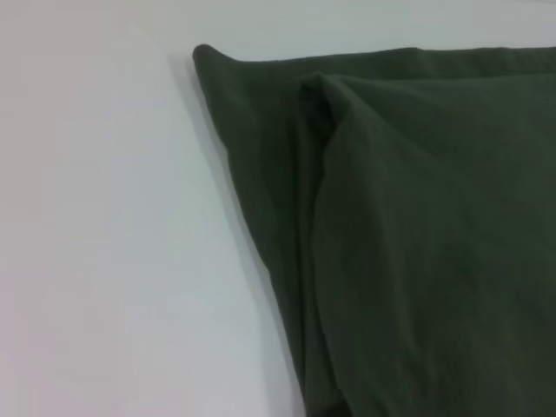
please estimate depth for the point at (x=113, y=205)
I'd say 22.5 centimeters.
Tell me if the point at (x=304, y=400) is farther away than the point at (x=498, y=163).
nope
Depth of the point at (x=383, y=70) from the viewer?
Roughly 31.5 centimeters.
